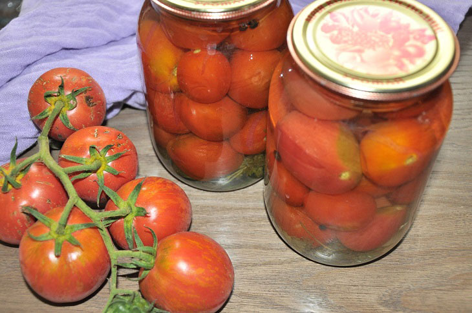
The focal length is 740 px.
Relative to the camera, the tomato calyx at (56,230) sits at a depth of 427 millimeters.
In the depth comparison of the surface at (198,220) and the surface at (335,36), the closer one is the surface at (335,36).
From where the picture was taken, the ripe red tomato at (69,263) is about 425 millimeters away.
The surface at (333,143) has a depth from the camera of 407 millimeters.
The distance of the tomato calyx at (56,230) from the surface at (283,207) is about 140 millimeters.
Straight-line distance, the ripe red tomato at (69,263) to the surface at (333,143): 166 millimeters.
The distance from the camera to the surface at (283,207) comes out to 466 millimeters.
